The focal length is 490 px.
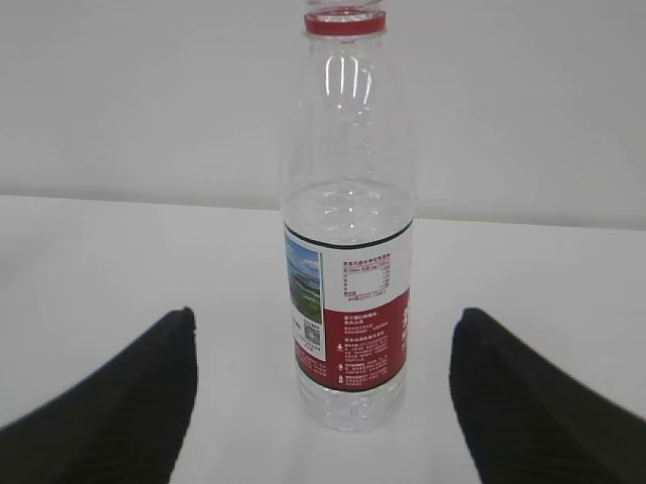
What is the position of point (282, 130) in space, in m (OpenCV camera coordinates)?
(-0.040, -0.087, 0.461)

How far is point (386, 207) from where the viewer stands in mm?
210

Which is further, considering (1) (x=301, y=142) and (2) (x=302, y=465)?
(2) (x=302, y=465)

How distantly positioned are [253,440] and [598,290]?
27.0 cm

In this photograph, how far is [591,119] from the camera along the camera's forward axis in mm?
406

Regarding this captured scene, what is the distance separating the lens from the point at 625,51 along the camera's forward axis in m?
0.375

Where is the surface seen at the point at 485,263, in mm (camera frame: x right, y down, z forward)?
(131, 33, 408)

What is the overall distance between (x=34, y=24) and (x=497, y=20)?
39.6 centimetres

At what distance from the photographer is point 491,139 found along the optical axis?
1.412ft

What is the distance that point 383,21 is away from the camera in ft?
0.608

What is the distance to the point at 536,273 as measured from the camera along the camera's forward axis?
393 mm

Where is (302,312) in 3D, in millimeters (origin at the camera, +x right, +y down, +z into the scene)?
(-11, 43, 241)

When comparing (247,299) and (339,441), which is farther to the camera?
(247,299)

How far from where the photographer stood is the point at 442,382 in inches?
12.01

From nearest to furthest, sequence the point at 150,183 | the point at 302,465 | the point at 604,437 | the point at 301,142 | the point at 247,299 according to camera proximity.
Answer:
the point at 604,437 < the point at 301,142 < the point at 302,465 < the point at 247,299 < the point at 150,183

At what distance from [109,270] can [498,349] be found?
0.392m

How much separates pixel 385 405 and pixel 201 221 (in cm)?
28.2

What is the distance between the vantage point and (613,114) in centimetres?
40.1

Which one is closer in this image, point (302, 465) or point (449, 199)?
point (302, 465)

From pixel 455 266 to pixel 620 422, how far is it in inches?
13.44

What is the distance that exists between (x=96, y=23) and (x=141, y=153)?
12.5 centimetres

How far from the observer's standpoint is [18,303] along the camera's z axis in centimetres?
38.8

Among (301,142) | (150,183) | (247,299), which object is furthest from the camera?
(150,183)
